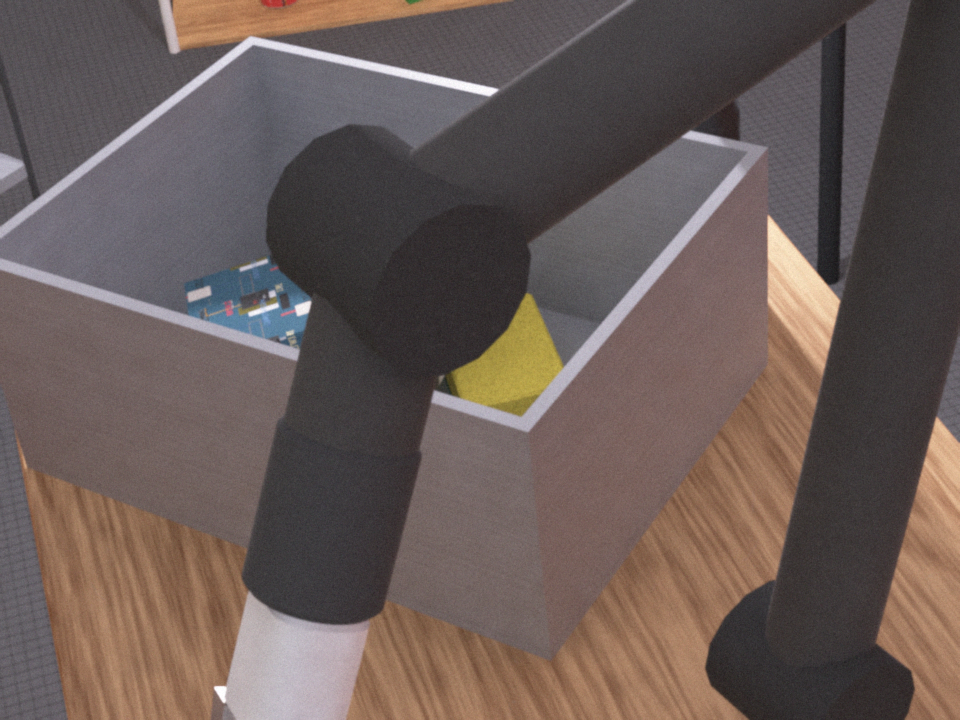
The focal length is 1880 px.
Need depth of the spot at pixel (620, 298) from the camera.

1.291 metres.

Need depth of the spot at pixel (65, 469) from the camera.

1.230 metres.

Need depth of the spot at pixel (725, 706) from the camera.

1.033 metres.

